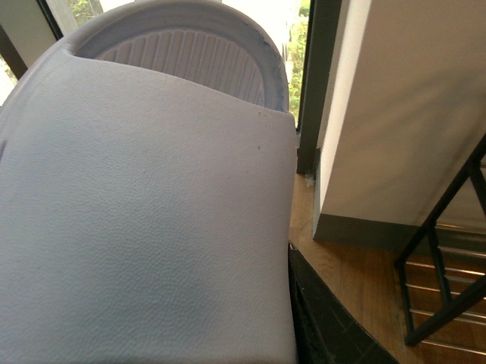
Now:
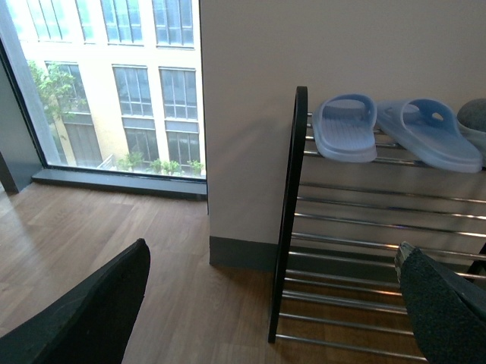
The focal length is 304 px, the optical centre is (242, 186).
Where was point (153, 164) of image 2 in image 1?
hidden
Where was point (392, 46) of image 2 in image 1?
out of view
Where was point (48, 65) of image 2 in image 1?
out of view
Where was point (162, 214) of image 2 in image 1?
hidden
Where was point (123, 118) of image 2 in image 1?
hidden
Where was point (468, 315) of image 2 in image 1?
on the gripper
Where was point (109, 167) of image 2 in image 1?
hidden
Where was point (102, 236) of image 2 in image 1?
hidden
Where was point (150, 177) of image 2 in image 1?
hidden
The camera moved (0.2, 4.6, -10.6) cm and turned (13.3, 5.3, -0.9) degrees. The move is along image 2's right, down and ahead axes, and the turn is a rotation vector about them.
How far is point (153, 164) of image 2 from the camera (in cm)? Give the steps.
Match in image 1: hidden, so can't triangulate
Depth ≈ 133.1 cm
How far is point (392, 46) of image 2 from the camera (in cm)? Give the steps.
Match in image 1: out of view, so can't triangulate
Depth ≈ 50.4 cm
